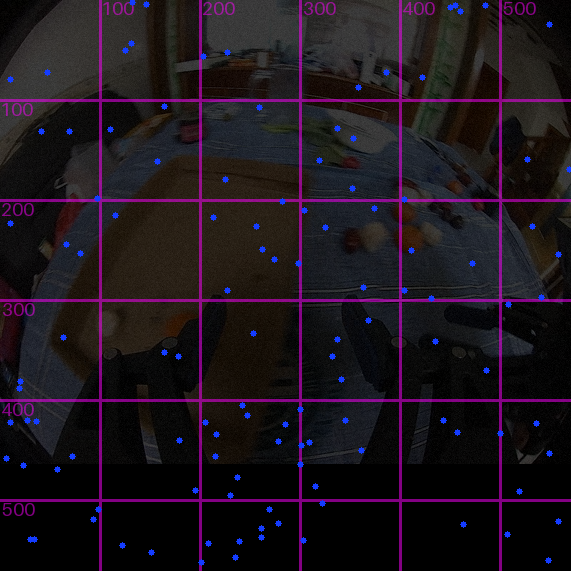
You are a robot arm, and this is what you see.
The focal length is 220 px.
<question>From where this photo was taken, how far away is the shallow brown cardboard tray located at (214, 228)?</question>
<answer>9.6 in</answer>
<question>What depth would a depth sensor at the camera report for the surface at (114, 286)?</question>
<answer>7.1 in</answer>
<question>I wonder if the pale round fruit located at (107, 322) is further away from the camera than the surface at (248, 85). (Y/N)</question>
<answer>N</answer>
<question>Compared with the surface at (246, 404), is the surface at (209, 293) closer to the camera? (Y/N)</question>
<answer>N</answer>
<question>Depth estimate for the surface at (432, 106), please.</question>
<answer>31.4 in</answer>
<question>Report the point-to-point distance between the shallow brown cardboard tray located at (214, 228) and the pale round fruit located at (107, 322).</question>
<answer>6.2 in</answer>
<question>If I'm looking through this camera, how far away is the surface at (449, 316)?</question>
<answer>6.0 in</answer>
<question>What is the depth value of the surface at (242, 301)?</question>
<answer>7.5 in</answer>
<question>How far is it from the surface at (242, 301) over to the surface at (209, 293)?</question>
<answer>1.3 in</answer>
